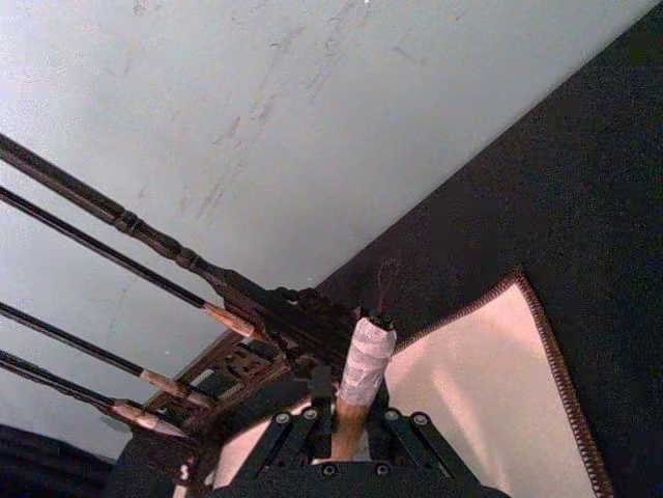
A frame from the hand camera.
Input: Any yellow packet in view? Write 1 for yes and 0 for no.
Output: 0
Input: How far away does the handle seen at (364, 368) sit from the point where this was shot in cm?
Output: 13.6 centimetres.
